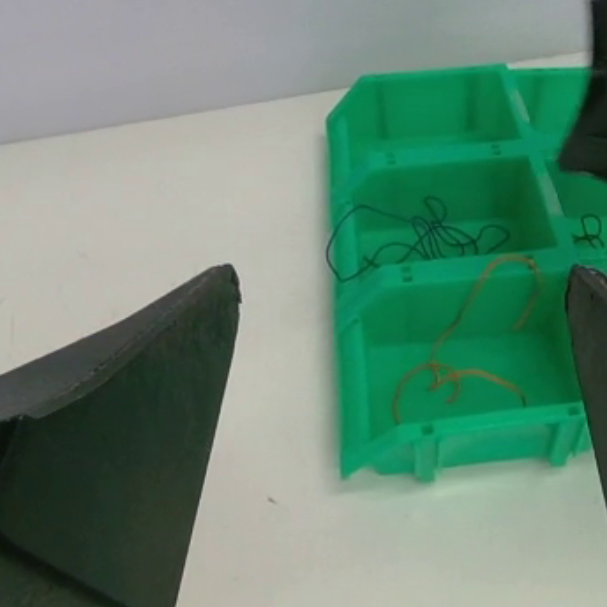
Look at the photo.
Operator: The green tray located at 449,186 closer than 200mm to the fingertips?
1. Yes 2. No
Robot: 2. No
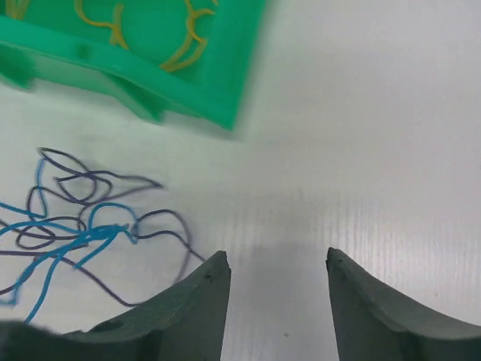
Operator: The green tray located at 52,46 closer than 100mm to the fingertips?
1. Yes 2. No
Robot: 2. No
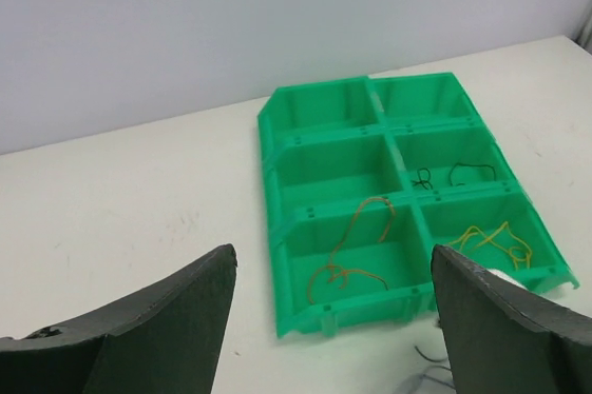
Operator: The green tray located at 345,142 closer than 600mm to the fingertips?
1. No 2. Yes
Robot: 2. Yes
